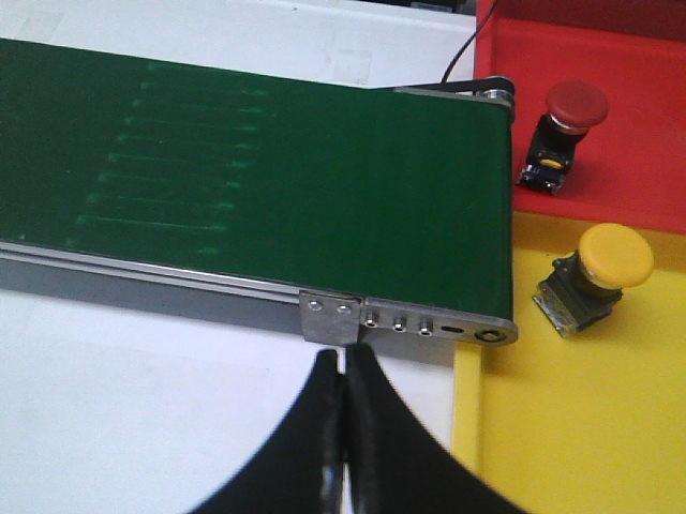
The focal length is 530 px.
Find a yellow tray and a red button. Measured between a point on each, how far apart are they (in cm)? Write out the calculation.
Yellow tray: at (570, 423), depth ≈ 31.0 cm
Red button: at (577, 104), depth ≈ 33.4 cm
Gap in the image plane ≈ 19.3 cm
Depth gap = 33.4 − 31.0 = 2.4 cm
Distance = √(gap in the image plane² + depth gap²) = √(19.3² + 2.4²) = 19.4 cm
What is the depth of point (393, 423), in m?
0.08
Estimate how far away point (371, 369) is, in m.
0.10
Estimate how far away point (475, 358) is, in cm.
30.1
